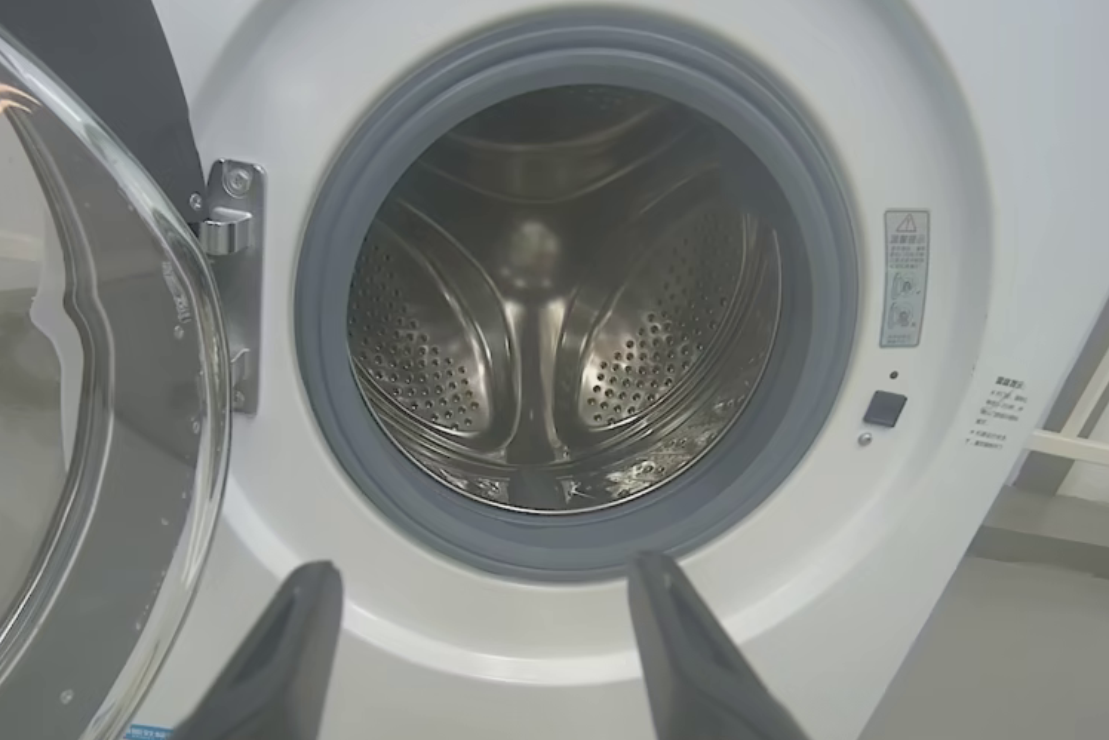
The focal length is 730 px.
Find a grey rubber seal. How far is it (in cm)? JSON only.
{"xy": [641, 52], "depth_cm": 34.8}
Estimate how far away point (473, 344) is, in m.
0.74
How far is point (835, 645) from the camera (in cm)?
50.7
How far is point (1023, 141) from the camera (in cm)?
36.0
